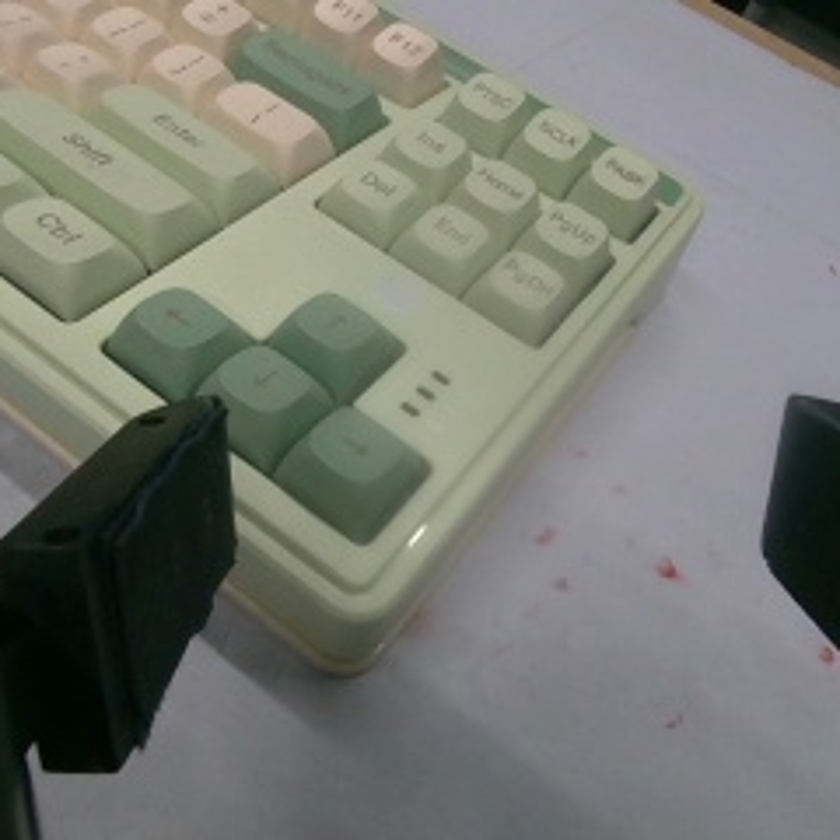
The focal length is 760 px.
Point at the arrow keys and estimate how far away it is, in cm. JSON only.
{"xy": [271, 400], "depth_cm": 12.2}
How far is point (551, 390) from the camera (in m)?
0.149
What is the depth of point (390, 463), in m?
0.122
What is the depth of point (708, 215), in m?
0.259
